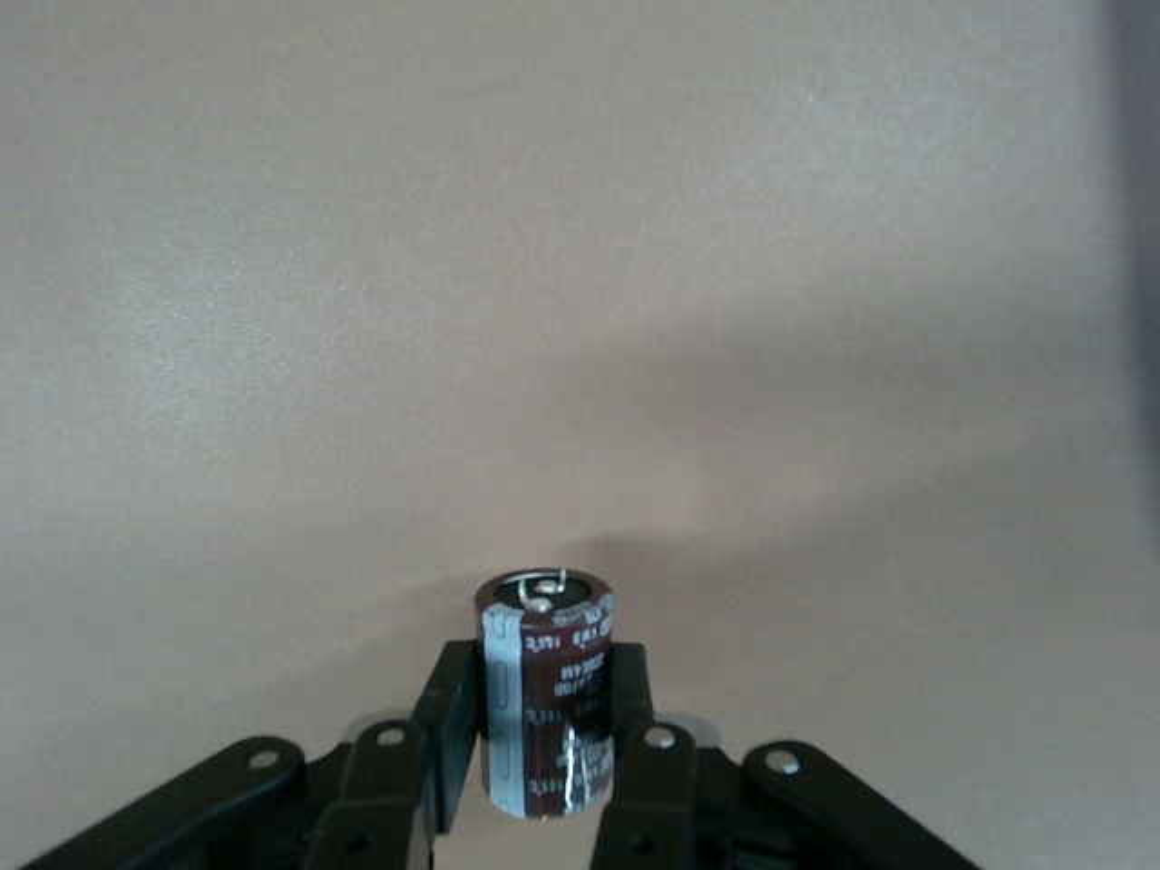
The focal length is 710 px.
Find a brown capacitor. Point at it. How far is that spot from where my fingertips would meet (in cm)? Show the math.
Where the fingertips would meet: at (541, 708), depth ≈ 16.4 cm
Brown capacitor: at (542, 664), depth ≈ 14.0 cm
Ahead = object depth − fingertip depth = 14.0 − 16.4 = -2.4 cm
Right of the fingertips ≈ 0.2 cm
Down from the fingertips ≈ -1.8 cm
Straight-line distance = √(ahead² + right² + down²) = √((-2.4)² + 0.2² + (-1.8)²) = 3.0 cm
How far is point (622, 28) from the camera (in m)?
0.18
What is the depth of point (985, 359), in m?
0.20
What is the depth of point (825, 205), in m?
0.19
